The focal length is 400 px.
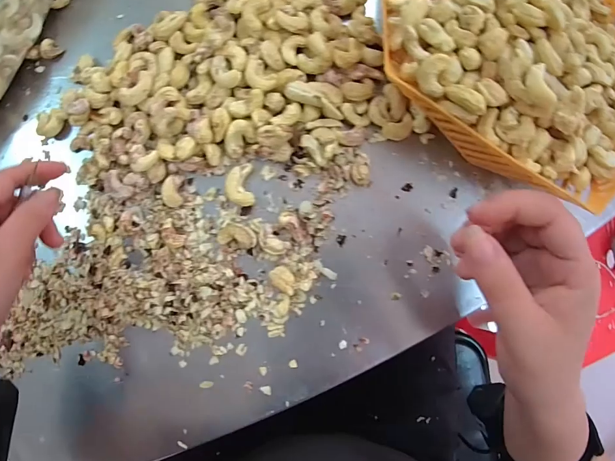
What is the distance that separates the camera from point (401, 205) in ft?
0.879

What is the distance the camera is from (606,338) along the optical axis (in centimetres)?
46.6

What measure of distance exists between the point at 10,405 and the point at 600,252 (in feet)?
2.312

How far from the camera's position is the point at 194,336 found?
0.258m

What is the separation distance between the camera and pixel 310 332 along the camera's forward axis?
0.262 meters

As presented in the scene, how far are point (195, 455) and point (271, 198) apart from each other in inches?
10.82

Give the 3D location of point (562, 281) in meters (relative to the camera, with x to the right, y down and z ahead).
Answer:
(0.117, 0.019, 0.155)

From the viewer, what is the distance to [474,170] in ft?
0.888

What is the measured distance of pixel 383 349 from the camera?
0.854 ft

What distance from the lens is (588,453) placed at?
19.7 centimetres

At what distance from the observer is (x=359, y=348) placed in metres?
0.260

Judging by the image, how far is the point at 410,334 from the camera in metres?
0.261

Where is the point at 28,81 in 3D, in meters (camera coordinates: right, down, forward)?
(-0.245, -0.145, 0.281)

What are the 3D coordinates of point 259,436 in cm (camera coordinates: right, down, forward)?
(-4.3, 20.0, 35.1)

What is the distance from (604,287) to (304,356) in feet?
1.632
